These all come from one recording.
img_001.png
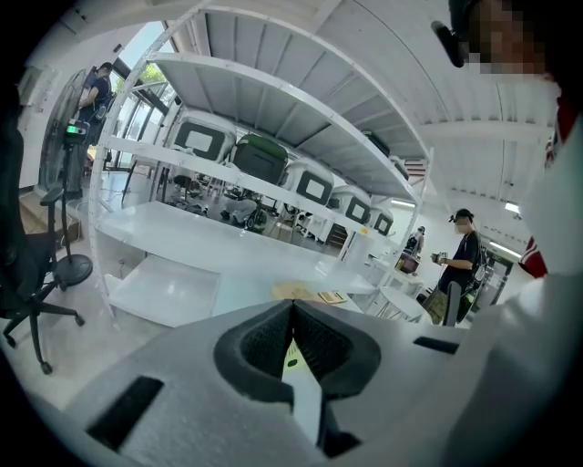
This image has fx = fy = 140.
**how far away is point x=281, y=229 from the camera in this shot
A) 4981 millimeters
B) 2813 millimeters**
B) 2813 millimeters

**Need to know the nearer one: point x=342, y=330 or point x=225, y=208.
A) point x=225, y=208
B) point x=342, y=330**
B) point x=342, y=330

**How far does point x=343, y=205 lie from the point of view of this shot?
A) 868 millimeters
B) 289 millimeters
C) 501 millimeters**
A) 868 millimeters

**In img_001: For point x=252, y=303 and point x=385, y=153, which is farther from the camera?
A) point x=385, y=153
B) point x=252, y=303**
A) point x=385, y=153

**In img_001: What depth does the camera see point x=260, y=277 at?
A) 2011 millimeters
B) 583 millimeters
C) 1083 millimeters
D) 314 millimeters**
B) 583 millimeters

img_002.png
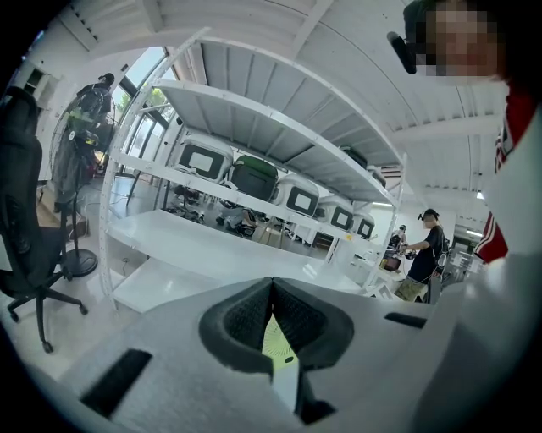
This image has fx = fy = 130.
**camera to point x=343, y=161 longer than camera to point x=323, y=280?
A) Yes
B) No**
B) No

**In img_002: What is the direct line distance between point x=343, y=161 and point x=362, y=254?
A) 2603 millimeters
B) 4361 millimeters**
B) 4361 millimeters

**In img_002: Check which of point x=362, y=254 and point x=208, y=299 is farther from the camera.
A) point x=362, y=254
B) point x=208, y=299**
A) point x=362, y=254

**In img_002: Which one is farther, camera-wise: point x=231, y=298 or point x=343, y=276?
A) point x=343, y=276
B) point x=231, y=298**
A) point x=343, y=276

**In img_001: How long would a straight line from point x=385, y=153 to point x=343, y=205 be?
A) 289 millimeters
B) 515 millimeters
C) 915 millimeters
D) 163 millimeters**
B) 515 millimeters

